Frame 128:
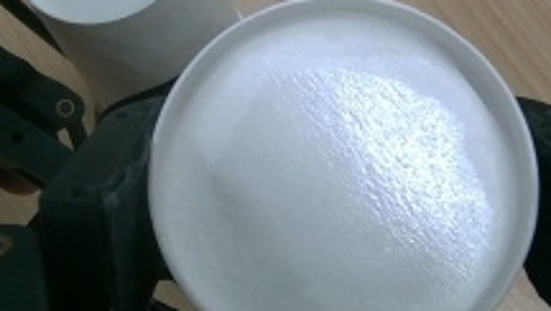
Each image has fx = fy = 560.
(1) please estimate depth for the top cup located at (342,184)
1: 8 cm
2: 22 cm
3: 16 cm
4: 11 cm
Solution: 1
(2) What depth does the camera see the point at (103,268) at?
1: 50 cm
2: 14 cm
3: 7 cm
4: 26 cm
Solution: 3
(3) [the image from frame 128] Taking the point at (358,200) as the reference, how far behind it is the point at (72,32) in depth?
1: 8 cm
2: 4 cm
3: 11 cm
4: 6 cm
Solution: 1
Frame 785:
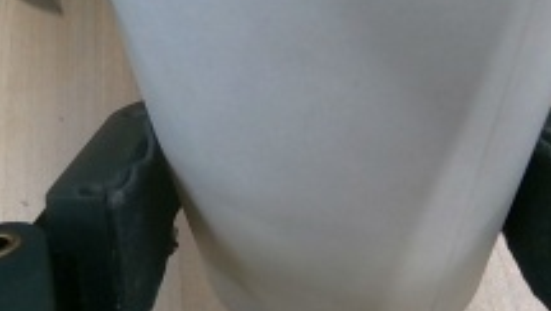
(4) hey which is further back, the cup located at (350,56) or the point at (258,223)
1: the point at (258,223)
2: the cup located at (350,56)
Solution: 1
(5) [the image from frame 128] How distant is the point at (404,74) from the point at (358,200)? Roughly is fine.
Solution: 2 cm
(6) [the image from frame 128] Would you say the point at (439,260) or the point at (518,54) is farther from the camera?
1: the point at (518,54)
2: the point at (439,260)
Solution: 1
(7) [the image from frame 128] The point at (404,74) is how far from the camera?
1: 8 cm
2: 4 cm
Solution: 1
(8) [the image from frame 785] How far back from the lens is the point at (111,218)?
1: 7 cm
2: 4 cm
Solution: 1
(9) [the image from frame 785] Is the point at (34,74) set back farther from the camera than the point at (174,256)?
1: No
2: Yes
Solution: 2
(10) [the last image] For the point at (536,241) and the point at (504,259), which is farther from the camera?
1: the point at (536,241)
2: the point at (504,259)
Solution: 2
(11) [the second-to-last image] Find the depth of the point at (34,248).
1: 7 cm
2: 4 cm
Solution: 1
